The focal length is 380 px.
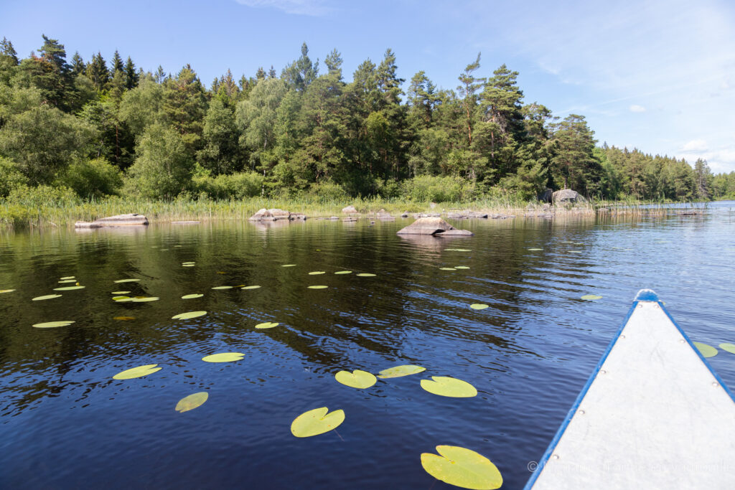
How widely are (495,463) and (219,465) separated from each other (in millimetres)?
1673

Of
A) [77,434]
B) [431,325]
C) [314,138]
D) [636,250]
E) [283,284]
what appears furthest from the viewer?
[314,138]

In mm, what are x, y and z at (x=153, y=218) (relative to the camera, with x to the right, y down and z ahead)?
(-15708, -1954, 27719)

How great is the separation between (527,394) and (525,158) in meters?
51.0

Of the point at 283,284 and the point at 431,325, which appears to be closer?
the point at 431,325

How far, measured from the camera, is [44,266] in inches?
362

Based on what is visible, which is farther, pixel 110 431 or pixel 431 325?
pixel 431 325

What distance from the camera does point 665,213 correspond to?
111ft

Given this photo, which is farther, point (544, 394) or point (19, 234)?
point (19, 234)

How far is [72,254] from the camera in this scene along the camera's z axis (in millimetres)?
11297

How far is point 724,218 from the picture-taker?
2656cm

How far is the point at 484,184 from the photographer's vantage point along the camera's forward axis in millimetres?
49812

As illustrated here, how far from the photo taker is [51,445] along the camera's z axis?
2506mm

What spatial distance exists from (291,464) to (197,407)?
109 centimetres

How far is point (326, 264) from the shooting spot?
946cm

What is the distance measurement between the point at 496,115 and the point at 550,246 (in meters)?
45.0

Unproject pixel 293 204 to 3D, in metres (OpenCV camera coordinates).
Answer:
(-7.57, -4.10, 38.41)

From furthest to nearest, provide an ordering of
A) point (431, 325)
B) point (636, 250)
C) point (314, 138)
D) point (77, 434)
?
point (314, 138) → point (636, 250) → point (431, 325) → point (77, 434)

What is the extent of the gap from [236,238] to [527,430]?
15125 mm

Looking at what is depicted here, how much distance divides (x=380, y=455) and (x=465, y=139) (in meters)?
55.1

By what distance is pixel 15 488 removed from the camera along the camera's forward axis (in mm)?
2107

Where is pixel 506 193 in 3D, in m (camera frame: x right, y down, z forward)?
(17.23, -6.41, 46.75)

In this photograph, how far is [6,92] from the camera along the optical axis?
34.2 metres
